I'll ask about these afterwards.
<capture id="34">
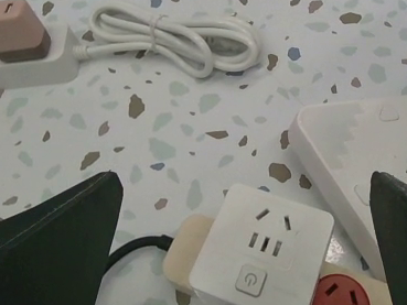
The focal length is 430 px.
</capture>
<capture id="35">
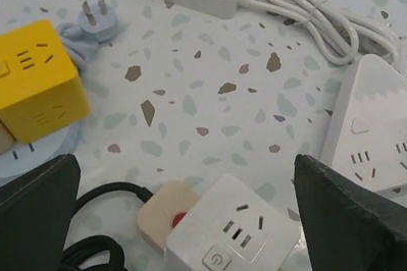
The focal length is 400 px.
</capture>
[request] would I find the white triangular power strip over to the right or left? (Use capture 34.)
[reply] right
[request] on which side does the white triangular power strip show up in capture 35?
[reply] right
